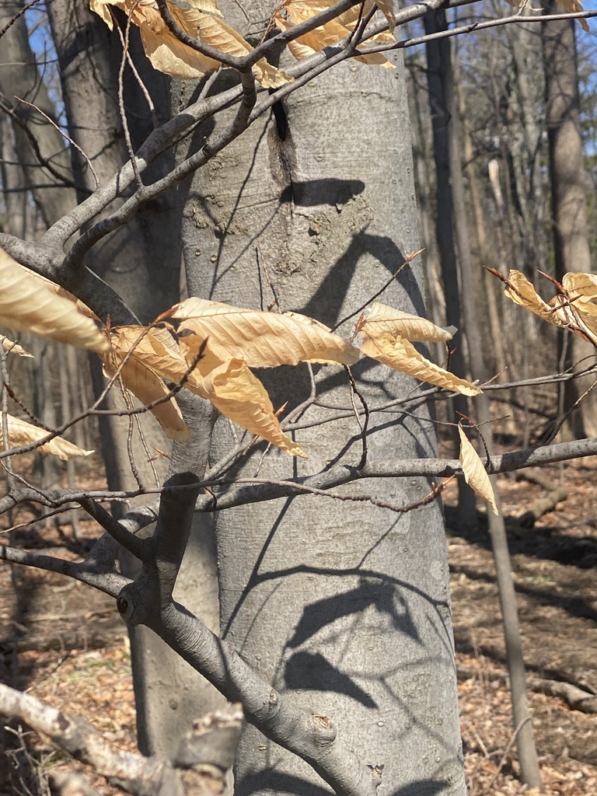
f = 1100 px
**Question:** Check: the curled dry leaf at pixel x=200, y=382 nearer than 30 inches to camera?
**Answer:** yes

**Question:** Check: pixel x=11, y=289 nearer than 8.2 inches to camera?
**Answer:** no

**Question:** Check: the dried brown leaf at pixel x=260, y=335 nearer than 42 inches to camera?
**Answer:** yes

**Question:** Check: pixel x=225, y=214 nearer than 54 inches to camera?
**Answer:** yes

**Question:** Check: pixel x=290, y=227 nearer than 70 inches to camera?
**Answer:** yes

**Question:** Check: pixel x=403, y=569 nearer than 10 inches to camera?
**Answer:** no

